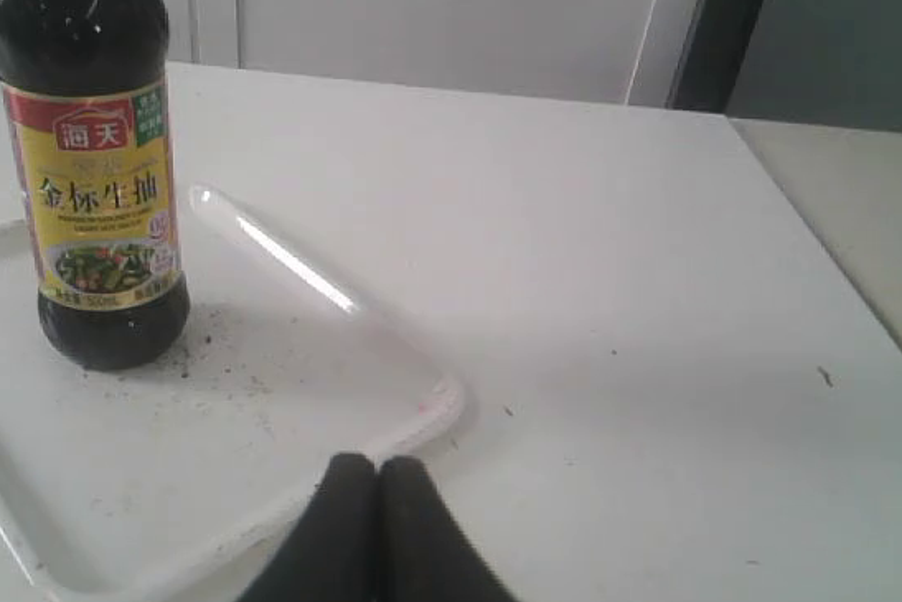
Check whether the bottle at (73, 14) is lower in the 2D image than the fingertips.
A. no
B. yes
A. no
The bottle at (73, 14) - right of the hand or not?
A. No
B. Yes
A. No
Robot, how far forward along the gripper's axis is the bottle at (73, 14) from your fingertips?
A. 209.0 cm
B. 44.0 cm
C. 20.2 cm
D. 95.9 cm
C. 20.2 cm
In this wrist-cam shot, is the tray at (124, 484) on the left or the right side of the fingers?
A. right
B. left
B. left
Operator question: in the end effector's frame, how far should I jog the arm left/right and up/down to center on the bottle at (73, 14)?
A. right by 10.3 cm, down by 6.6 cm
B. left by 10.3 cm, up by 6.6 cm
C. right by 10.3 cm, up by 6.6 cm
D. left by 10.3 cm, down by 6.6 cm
B. left by 10.3 cm, up by 6.6 cm
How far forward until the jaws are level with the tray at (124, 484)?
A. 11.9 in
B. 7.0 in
B. 7.0 in
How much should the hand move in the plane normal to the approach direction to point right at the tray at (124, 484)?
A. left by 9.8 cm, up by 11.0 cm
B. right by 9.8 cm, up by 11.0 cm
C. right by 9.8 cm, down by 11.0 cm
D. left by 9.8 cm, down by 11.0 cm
D. left by 9.8 cm, down by 11.0 cm
